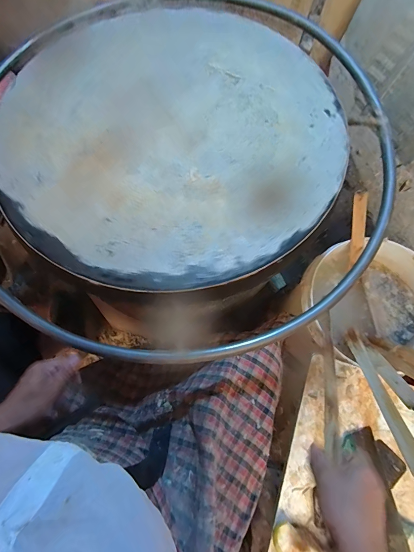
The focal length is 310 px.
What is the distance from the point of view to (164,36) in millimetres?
647

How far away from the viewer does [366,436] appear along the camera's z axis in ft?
1.906

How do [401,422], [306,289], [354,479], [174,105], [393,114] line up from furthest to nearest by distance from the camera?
[393,114]
[306,289]
[174,105]
[401,422]
[354,479]

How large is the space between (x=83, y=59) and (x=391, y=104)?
0.695 meters

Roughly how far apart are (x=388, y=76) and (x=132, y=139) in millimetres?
628

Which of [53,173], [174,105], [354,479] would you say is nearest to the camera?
[354,479]

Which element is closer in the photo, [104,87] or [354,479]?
[354,479]

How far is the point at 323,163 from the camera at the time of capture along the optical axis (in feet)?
1.807

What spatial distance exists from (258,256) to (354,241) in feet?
1.045

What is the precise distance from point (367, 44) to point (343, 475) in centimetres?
90.0

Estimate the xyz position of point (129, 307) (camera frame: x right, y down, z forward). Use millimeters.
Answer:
(-298, 119, 1167)

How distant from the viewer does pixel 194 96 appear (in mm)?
591

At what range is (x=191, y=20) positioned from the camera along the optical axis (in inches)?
27.08

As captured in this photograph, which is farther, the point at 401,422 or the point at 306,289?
the point at 306,289

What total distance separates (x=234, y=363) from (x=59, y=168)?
457mm

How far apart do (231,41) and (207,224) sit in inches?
17.68

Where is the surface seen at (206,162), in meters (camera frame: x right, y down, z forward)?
(-0.002, -0.195, 0.533)

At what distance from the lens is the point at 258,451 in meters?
0.508

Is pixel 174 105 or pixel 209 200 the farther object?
pixel 174 105

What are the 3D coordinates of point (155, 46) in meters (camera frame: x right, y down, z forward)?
(-0.107, -0.471, 0.631)

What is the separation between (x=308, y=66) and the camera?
2.011ft

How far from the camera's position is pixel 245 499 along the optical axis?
47.6 centimetres

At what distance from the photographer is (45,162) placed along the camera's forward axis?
528 mm
